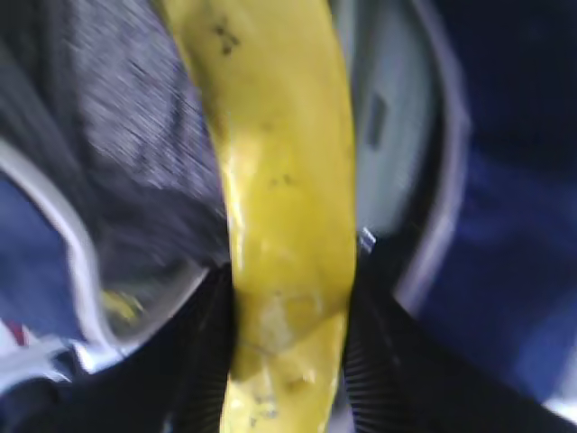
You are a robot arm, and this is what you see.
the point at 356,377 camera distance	0.10 metres.
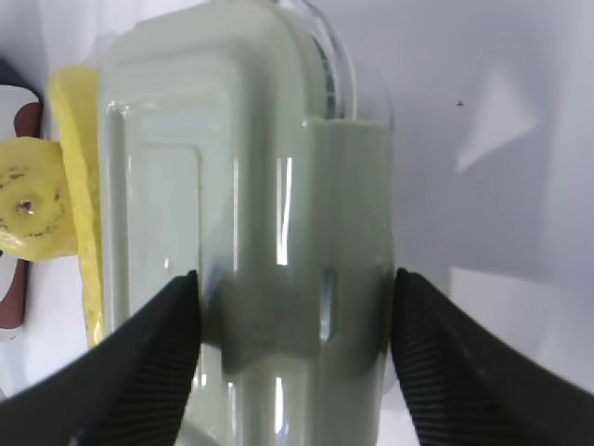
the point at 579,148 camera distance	0.11 metres.
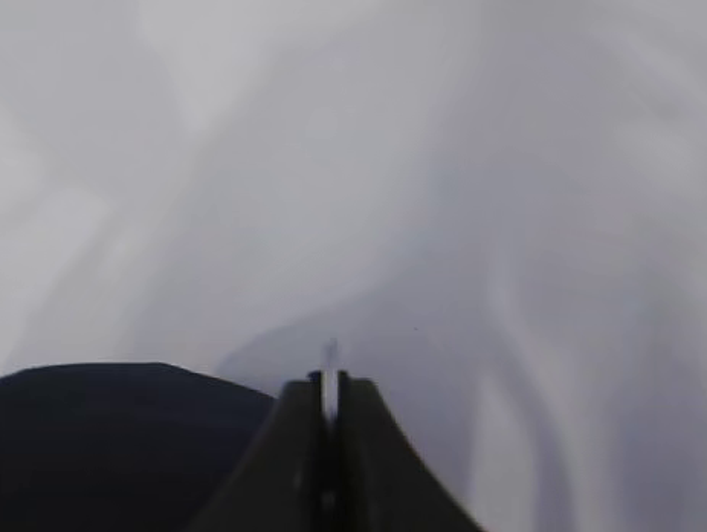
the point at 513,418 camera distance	0.31 metres.
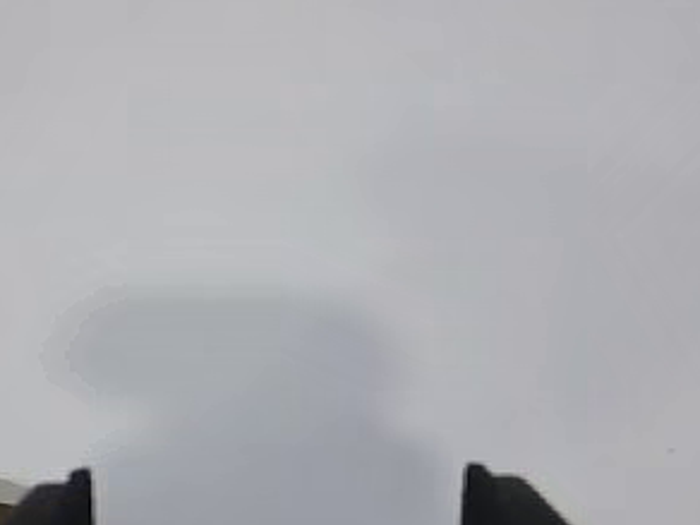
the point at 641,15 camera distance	0.48 metres.
